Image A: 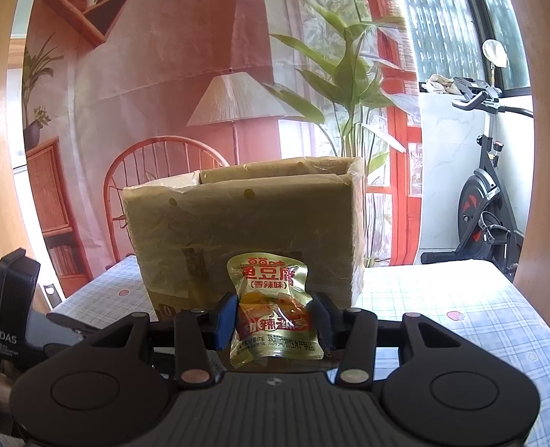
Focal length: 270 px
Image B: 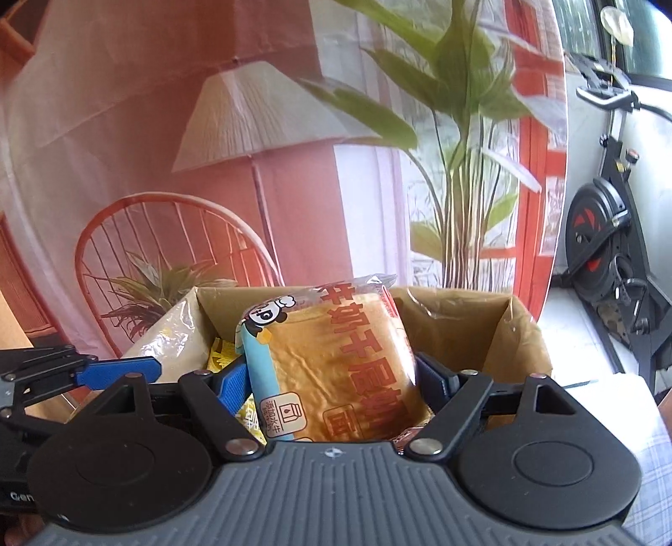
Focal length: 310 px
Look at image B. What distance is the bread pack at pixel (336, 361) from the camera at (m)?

0.120

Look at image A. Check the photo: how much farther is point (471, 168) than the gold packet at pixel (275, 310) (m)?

1.209

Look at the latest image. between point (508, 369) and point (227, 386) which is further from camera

point (508, 369)

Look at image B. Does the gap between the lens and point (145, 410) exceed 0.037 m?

yes

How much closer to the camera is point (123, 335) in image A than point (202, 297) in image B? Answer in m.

0.219

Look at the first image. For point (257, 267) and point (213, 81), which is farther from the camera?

point (213, 81)

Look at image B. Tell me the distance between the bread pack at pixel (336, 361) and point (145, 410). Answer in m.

0.074

